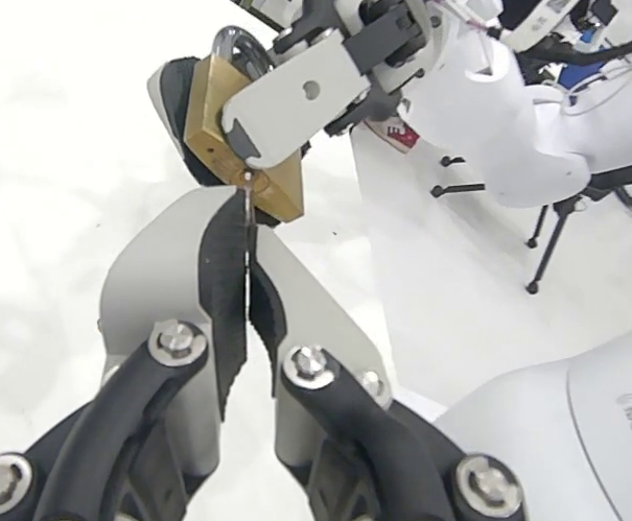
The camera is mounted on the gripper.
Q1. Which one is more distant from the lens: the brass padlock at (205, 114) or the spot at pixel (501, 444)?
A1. the spot at pixel (501, 444)

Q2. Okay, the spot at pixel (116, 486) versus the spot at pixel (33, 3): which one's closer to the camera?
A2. the spot at pixel (116, 486)

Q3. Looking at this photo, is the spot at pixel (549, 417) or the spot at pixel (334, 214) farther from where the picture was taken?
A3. the spot at pixel (334, 214)

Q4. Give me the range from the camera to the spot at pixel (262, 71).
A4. approx. 6.0 inches

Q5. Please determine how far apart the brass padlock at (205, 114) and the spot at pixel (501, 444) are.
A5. approx. 15.7 inches

